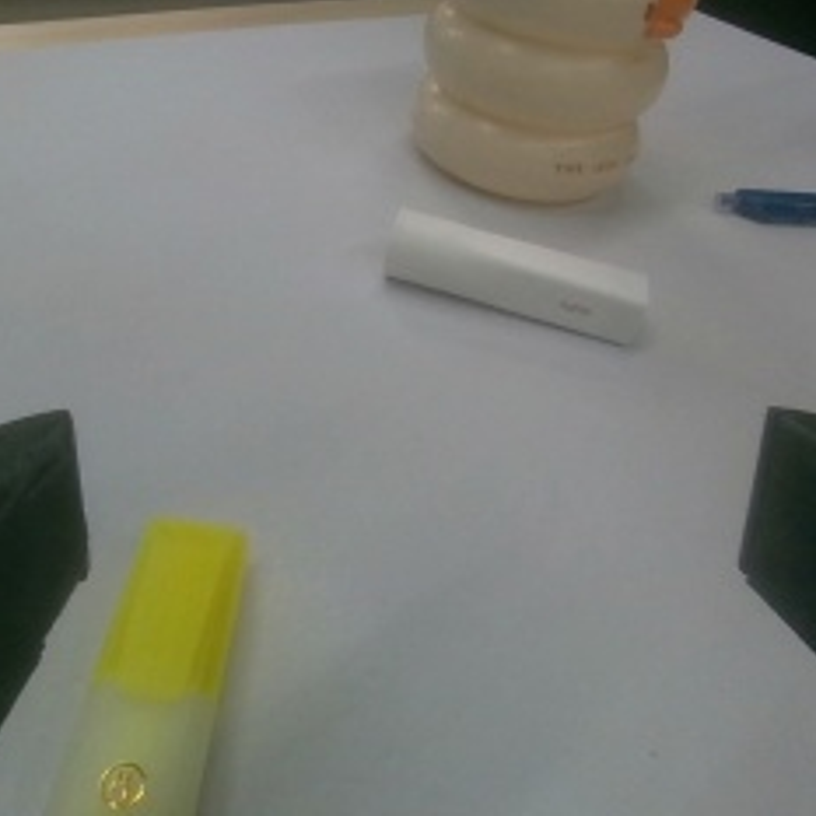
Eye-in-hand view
Input: Set the gripper width for the white eraser: how wide is it, in cm?
Output: 2.4 centimetres.
Input: Distance of the white eraser from the lens?
Options: 3.1 centimetres | 25.5 centimetres | 12.6 centimetres | 6.3 centimetres
Output: 25.5 centimetres
Input: What is the longest measurement of the white eraser?
Options: 8.8 centimetres | 18.3 centimetres
Output: 8.8 centimetres
Input: Of the cream ringed cup and the yellow highlighter, which sits deeper in the scene?
Options: the yellow highlighter | the cream ringed cup
Output: the cream ringed cup
